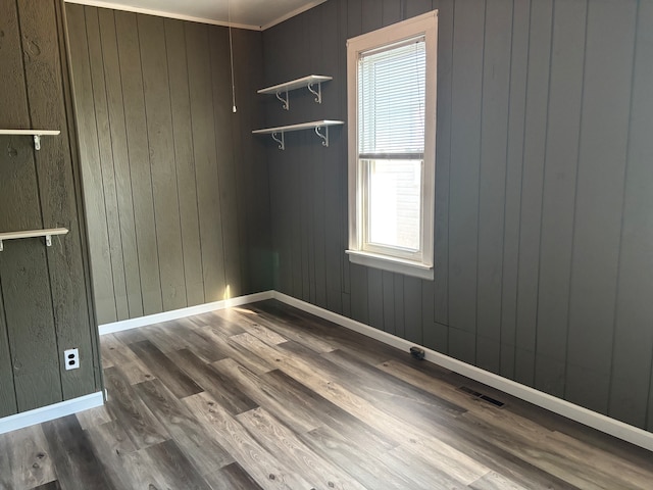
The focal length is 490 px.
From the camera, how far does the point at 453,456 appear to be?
2.26 metres

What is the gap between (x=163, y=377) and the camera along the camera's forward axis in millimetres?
3193

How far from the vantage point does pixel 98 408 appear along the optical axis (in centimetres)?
280

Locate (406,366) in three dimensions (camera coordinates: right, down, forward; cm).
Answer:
(53, 81, 325)

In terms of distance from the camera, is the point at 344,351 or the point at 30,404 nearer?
the point at 30,404

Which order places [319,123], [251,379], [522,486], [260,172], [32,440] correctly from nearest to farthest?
[522,486], [32,440], [251,379], [319,123], [260,172]

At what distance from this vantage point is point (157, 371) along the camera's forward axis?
10.8 ft

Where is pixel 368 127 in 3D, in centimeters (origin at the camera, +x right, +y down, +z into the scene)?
(31, -86, 355)

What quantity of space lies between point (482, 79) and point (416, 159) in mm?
670

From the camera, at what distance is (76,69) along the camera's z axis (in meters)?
3.72

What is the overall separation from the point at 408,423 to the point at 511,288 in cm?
95

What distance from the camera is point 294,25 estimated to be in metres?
4.14

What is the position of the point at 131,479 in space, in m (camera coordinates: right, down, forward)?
(-0.87, 1.04, 2.16)

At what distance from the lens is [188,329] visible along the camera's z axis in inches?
162

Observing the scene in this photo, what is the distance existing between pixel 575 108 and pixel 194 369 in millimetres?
2761

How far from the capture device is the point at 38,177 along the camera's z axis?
2.53m

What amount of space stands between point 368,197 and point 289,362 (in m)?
1.35

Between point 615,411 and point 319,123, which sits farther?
point 319,123

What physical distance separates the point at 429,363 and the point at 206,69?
10.2ft

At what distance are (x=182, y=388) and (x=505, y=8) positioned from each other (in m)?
2.87

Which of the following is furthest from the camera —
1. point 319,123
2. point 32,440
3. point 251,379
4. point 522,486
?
point 319,123

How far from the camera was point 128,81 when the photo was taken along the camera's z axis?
394cm

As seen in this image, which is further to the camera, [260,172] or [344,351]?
[260,172]
